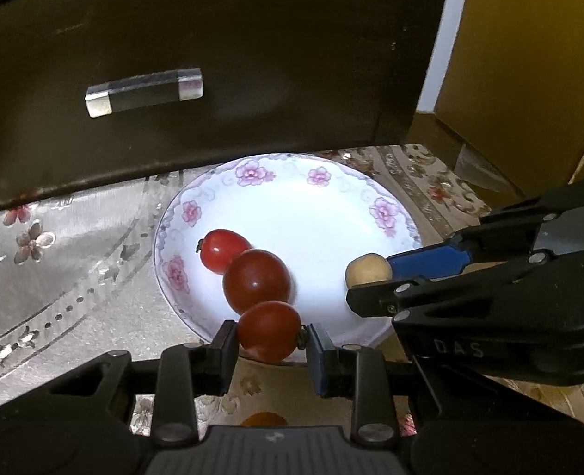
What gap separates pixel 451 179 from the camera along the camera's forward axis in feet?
1.14

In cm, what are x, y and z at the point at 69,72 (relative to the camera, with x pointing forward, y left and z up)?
(19.7, 16.4, 12.6)

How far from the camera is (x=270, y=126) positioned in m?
0.30

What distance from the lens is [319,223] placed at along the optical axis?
0.27 metres

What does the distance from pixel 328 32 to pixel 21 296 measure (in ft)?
1.06

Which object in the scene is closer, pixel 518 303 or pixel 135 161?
pixel 518 303

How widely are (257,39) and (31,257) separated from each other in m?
0.25

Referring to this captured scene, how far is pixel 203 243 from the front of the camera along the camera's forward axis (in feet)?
0.71

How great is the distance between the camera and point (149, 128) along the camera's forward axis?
0.26m

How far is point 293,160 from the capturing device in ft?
0.93

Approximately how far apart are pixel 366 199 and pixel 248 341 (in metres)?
0.17

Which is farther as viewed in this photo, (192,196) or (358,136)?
(358,136)

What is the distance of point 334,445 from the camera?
5.6 cm

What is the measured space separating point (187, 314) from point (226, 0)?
8.62 inches

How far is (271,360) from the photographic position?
13.8 centimetres

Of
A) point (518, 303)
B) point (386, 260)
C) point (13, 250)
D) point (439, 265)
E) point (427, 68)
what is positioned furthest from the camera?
point (427, 68)

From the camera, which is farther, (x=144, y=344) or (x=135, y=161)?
(x=135, y=161)

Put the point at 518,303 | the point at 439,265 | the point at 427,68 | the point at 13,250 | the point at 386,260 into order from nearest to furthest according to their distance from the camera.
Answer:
1. the point at 518,303
2. the point at 439,265
3. the point at 386,260
4. the point at 13,250
5. the point at 427,68

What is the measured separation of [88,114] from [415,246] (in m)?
0.27

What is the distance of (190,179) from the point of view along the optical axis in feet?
0.95

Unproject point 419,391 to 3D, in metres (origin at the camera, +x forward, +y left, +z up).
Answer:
(0.083, -0.036, -0.042)

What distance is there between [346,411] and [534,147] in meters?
0.72

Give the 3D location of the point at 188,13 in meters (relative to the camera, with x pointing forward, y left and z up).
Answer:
(0.204, 0.072, 0.164)
